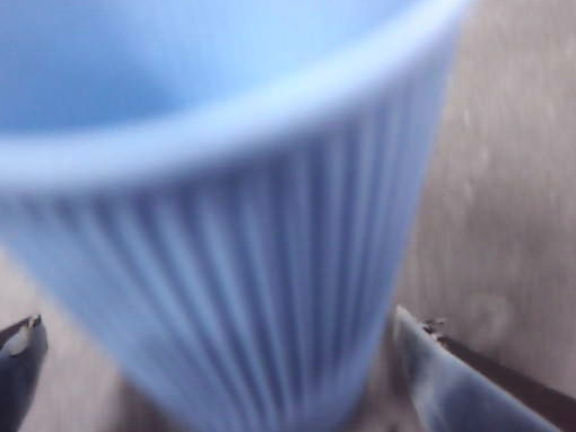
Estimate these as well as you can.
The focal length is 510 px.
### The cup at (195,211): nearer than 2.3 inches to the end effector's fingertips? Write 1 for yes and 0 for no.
0

